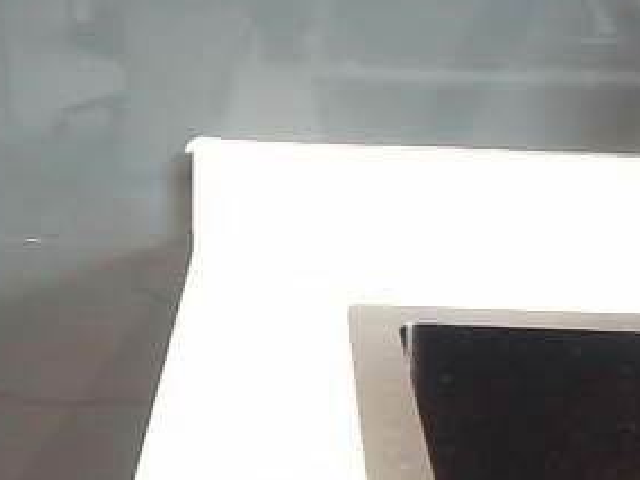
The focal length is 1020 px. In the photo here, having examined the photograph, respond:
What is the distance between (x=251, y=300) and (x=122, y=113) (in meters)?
0.170

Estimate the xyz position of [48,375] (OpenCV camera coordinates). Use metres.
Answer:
(-0.181, 0.090, 0.670)

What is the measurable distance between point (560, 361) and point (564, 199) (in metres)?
0.152

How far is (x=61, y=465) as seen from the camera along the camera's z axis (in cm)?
68.9

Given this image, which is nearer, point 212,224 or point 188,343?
point 188,343

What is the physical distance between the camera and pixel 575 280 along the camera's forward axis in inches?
22.87

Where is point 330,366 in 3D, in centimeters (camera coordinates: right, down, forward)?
(0.5, 5.6, 45.5)

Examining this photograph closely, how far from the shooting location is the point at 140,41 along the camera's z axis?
0.616 metres

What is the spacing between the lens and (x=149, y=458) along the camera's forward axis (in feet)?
1.219

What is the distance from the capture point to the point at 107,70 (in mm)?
619

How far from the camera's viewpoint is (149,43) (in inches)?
24.28

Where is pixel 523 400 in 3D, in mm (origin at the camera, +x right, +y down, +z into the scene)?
(104, 81, 518)

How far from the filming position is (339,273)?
0.574m

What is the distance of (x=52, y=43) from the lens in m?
0.613

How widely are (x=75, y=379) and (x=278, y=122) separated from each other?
218 mm

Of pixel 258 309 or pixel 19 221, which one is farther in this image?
pixel 19 221

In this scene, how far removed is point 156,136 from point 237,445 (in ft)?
0.964

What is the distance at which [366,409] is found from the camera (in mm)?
414

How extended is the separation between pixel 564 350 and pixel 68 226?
0.316 m

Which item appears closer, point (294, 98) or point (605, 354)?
point (605, 354)

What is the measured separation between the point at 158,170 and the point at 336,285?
154 mm
